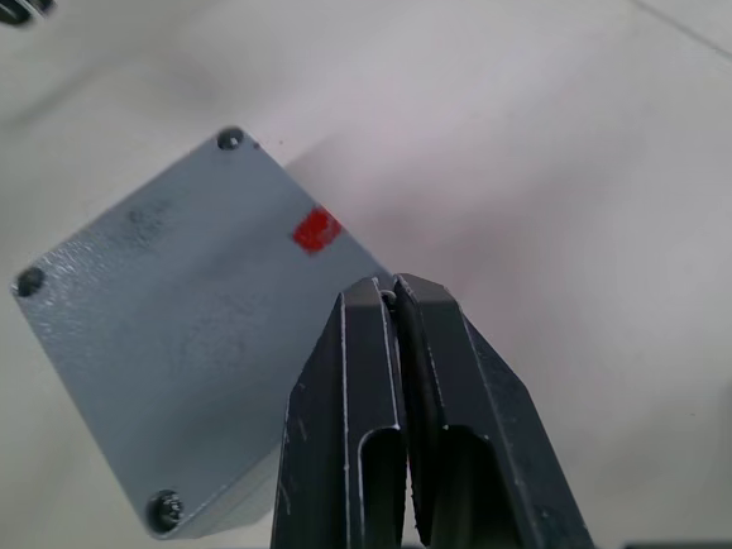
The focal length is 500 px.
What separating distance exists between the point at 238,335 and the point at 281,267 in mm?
19

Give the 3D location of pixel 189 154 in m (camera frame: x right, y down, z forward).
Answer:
(-0.049, -0.033, 0.135)

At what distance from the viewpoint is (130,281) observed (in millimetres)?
118

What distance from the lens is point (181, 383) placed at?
0.105m

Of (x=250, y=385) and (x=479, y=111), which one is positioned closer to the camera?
(x=250, y=385)

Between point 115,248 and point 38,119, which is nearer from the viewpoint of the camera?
point 115,248

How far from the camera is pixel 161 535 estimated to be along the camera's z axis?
0.094 meters

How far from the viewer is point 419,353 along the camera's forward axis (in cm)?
7.1

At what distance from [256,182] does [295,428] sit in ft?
0.263

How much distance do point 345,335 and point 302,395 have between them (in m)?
0.013

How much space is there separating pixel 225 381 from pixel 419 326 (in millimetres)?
49

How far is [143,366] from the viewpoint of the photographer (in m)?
0.109

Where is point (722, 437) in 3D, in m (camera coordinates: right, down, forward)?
(0.096, 0.044, 0.134)

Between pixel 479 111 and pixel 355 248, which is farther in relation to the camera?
pixel 479 111

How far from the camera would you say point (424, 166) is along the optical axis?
18.3 centimetres

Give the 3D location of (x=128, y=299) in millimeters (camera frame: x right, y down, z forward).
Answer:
(-57, 6, 116)

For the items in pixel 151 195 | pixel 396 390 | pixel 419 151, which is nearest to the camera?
pixel 396 390

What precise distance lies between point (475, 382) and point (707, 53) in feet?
0.644

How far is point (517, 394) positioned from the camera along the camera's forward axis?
6.6cm

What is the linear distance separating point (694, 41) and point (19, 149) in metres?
0.284

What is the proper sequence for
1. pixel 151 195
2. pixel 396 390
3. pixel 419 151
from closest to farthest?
pixel 396 390 → pixel 151 195 → pixel 419 151

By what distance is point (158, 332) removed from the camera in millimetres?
112

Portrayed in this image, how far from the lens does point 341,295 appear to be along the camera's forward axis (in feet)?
0.321
